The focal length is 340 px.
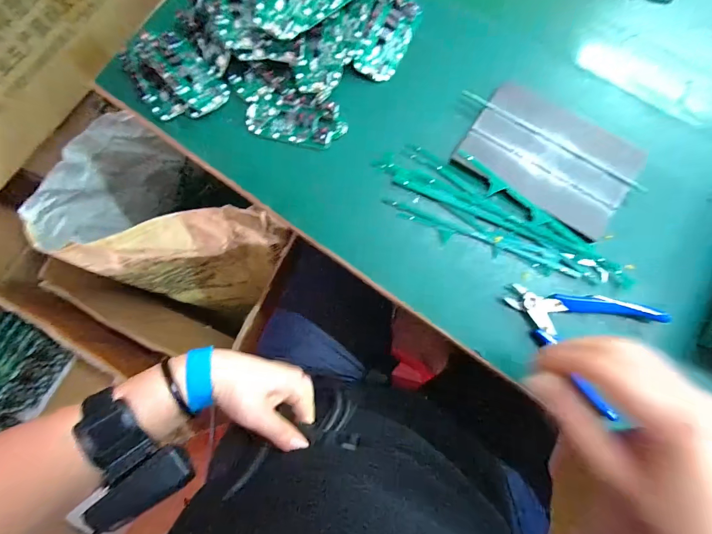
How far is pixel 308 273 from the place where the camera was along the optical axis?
1.761 feet

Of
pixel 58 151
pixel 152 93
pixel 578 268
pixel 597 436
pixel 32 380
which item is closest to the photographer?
pixel 597 436

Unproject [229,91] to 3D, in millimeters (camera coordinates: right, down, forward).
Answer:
(-133, -184, 357)

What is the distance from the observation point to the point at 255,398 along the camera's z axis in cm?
30.5

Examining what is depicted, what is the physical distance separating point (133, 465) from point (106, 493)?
22 millimetres

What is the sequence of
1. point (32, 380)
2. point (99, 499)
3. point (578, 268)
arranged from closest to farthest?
point (99, 499) < point (578, 268) < point (32, 380)

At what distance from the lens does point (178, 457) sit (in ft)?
0.90

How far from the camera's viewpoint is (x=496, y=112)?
33.0cm

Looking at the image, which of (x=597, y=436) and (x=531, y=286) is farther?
(x=531, y=286)

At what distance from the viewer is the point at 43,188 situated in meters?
0.49

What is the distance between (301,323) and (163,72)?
0.34 metres

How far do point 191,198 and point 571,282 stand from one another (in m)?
0.73

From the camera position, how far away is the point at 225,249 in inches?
22.78

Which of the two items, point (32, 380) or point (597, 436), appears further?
point (32, 380)

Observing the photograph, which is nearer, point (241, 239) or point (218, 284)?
point (241, 239)

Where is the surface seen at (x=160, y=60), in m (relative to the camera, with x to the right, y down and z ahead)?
(-0.198, -0.209, 0.345)

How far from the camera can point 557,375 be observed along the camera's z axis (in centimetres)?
20.1

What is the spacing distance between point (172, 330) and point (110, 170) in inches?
12.93

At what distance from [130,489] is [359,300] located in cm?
34.5

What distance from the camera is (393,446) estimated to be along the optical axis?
0.34m

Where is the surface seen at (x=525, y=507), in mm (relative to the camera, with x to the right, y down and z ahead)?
(208, 296, 420)

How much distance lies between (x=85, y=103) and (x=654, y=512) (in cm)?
73.8

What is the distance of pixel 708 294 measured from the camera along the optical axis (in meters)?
0.30
